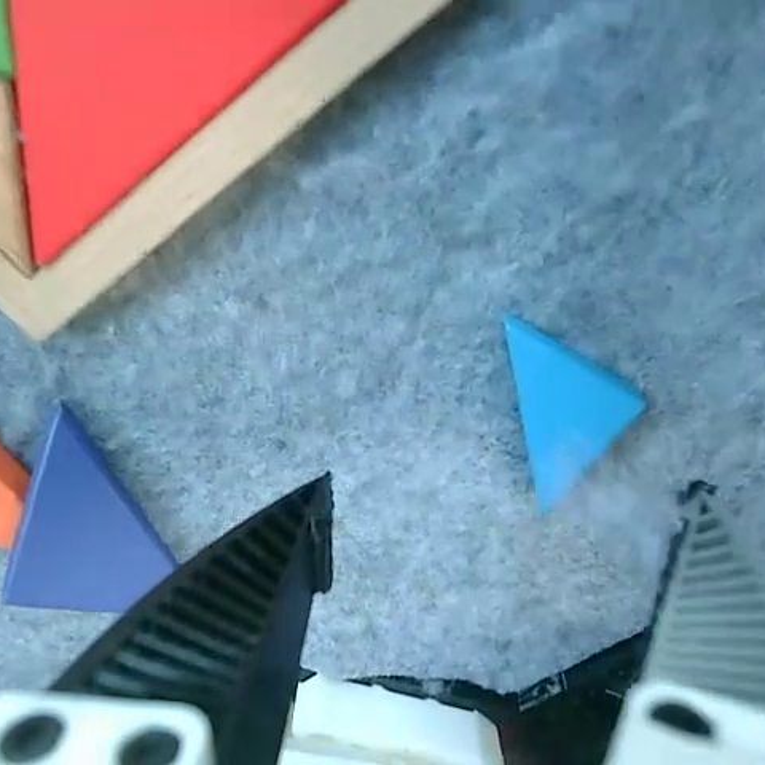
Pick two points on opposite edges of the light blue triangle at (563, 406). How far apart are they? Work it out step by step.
Real size ≈ 2.5 cm
Endpoints: (520, 414), (641, 392)
Size in pixels = √((641 − 520)² + (414 − 392)²) = 123 px
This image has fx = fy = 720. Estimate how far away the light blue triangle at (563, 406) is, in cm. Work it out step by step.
Depth = focal length × real size ÷ size in pixels = 720 × 2.5 ÷ 123 = 14.6 cm
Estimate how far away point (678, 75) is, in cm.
12.3
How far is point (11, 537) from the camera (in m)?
0.167
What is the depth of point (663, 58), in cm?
12.2
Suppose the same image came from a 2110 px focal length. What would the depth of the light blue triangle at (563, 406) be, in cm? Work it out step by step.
Depth = focal length × real size ÷ size in pixels = 2110 × 2.5 ÷ 123 = 42.9 cm
